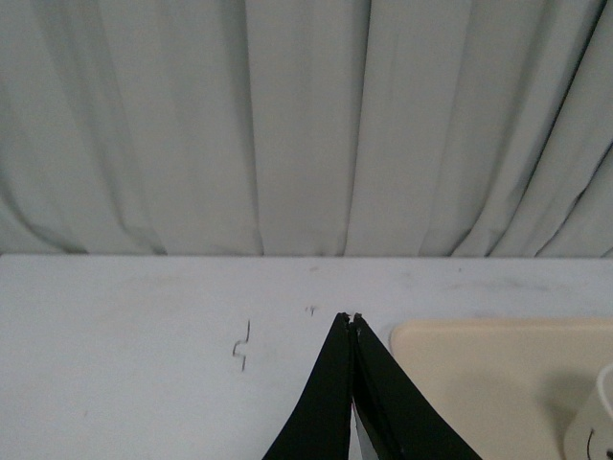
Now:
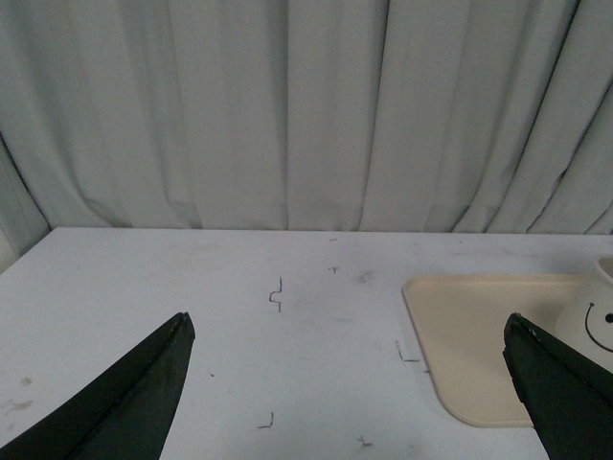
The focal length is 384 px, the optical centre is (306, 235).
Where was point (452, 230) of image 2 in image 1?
[451, 254]
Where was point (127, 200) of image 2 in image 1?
[76, 227]
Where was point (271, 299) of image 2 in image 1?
[235, 352]
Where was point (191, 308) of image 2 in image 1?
[139, 365]
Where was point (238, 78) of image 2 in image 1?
[191, 88]
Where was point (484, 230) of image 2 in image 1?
[487, 254]
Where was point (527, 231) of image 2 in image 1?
[536, 255]
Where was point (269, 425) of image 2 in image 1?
out of view
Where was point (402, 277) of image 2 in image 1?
[391, 319]
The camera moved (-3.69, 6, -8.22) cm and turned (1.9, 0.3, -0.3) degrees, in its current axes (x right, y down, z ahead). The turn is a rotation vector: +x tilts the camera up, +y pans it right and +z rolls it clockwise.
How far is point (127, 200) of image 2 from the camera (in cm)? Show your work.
In image 1: (76, 227)
Lens distortion: small
Without the rotation = (76, 227) rotated by (-1.9, -0.3, 0.3) degrees = (73, 239)
Parallax in x = 73 - 127 = -54 px
Pixels from centre = 73 - 306 = -233 px
Depth = (focal length × move right - pixels from centre × move ahead) / parallax = (384 × (-3.69) - (-233) × (-8.22)) / (-54) = (-1416.96 - 1915.26) / (-54) = -3332.22 / (-54) = 61.7 cm
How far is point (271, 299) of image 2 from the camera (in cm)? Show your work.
In image 1: (235, 352)
Lens distortion: small
Without the rotation = (235, 352) rotated by (-1.9, -0.3, 0.3) degrees = (231, 366)
Parallax in y = 366 - 299 = 67 px
Pixels from centre = 366 - 235 = 131 px
Depth = (focal length × move down - pixels from centre × move ahead) / parallax = (384 × 6 - 131 × (-8.22)) / 67 = (2304 - (-1076.82)) / 67 = 3380.82 / 67 = 50.5 cm
